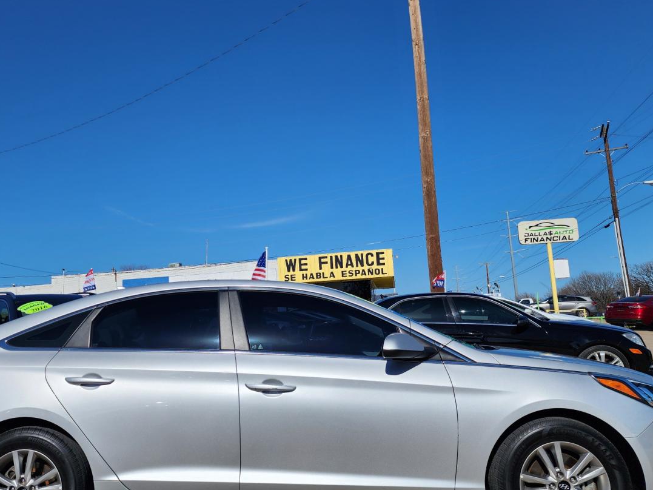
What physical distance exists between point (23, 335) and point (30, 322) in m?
0.10

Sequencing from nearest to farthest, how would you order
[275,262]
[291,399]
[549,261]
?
[291,399] → [549,261] → [275,262]

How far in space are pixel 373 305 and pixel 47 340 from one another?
6.93 feet

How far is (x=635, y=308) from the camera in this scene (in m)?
23.1

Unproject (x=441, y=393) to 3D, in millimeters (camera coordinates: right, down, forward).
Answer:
(668, 877, 3445)

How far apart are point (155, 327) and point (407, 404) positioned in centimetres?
164

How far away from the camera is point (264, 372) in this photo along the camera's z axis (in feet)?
11.2

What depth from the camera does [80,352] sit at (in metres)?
3.49

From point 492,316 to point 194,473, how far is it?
6.25m

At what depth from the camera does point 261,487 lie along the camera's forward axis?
3.33m

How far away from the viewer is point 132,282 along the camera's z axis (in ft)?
136

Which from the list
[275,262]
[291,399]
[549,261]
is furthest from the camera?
[275,262]

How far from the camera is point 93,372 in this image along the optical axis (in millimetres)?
3396

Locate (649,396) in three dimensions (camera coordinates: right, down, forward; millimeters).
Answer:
(1931, 914, 3608)

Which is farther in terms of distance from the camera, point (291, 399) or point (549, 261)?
point (549, 261)

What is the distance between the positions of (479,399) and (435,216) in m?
8.47

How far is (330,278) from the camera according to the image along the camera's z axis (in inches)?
1316

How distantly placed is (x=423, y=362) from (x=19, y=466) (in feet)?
8.11

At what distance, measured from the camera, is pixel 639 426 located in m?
3.49

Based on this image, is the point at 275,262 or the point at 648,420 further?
the point at 275,262

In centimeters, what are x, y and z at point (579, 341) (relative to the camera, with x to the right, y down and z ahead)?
(354, 136, 837)

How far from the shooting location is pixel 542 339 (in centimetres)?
823

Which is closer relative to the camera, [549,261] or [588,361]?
[588,361]
